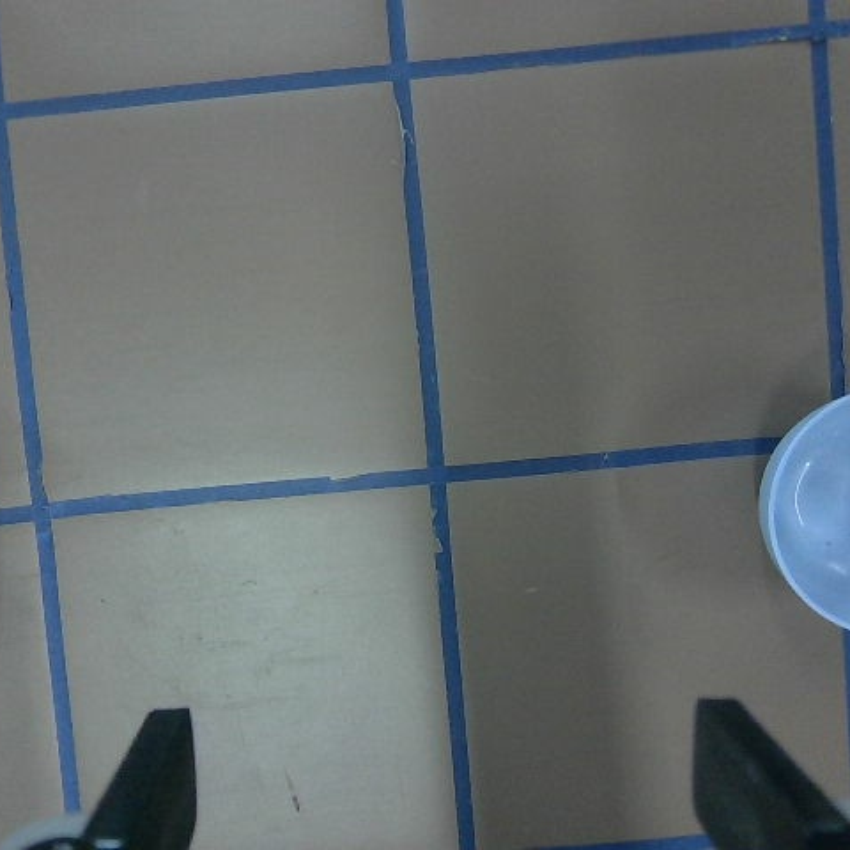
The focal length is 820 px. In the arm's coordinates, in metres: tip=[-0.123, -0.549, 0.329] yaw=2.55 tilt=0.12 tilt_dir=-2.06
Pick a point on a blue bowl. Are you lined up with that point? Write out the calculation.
Blue bowl: pixel (849, 494)
Where the gripper would land: (407, 524)
Offset right in the picture ≈ 0.258 m
Offset up in the picture ≈ 0.013 m
Picture right, in the arm's axes = (cos(yaw), sin(yaw)) = (cos(2.55), sin(2.55)) = (-0.830, 0.558)
Picture up, in the arm's axes = (-sin(yaw), cos(yaw)) = (-0.558, -0.830)
Move = offset right · picture right + offset up · picture up = 0.258 · (-0.830, 0.558) + 0.013 · (-0.558, -0.830) = (-0.221, 0.133) m
Target = tip + move = (-0.123, -0.549) + (-0.221, 0.133) = (-0.344, -0.416) m
Distance to move = √((-0.221)² + 0.133²) = 0.258 m
Lined up (within 0.02 m)? 0.258 ≥ 0.02, so no
